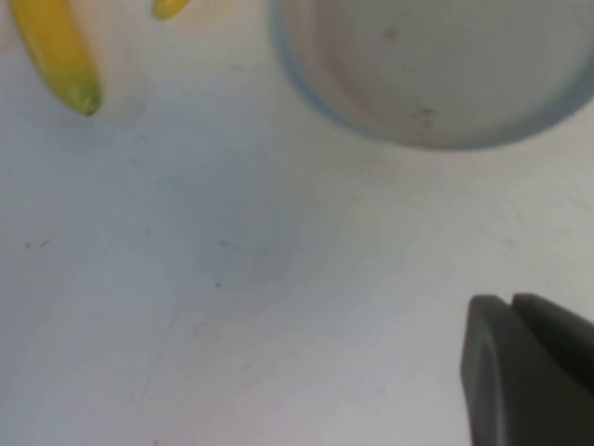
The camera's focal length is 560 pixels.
Is it the case that point (32, 89) lies farther from the camera than point (298, 276)? Answer in JSON.
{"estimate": true}
Find the distance between point (500, 124) and the camera. (Unit: centimeters) Answer in JSON.
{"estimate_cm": 30.3}
Can you tell how far point (225, 360) is from the camera? (Unit: centimeters) Answer in JSON.
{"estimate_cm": 31.4}
